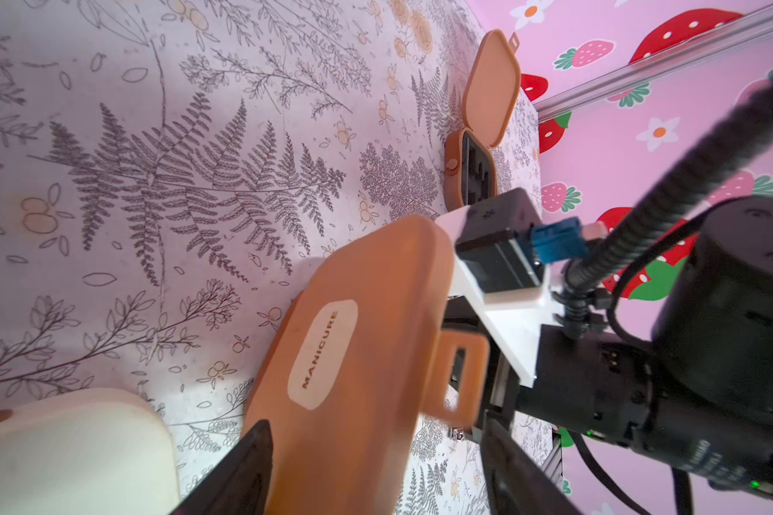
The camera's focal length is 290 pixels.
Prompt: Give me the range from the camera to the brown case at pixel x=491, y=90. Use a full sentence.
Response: The depth of the brown case at pixel x=491, y=90 is 38.8 centimeters.

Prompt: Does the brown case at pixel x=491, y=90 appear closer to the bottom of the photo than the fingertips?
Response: No.

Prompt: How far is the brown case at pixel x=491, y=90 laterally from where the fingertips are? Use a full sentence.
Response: In the left-right direction, the brown case at pixel x=491, y=90 is displaced from the claw by 14.9 centimeters right.

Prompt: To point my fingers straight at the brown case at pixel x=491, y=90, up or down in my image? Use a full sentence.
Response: The gripper, to aim squarely at the brown case at pixel x=491, y=90, must move in the image up.

